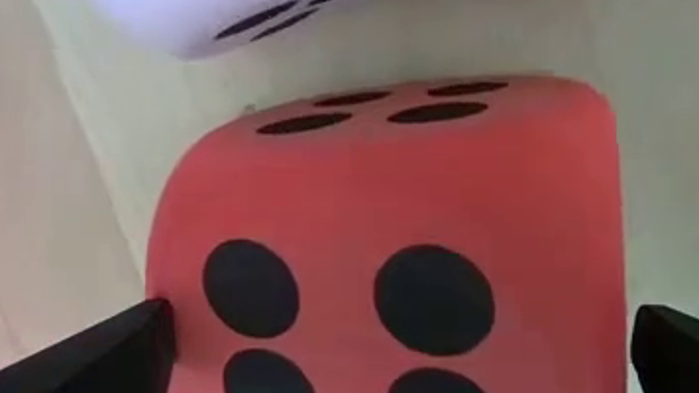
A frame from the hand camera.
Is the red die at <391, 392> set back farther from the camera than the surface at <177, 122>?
nope

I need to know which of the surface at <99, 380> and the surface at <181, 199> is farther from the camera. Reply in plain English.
The surface at <181, 199> is farther.

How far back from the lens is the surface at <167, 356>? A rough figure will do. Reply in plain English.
That's 10 cm.

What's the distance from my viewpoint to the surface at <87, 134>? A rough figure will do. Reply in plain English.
Roughly 19 cm.

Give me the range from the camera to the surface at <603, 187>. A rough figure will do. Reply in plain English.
That's 9 cm.

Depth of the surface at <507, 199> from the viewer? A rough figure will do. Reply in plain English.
About 9 cm from the camera.

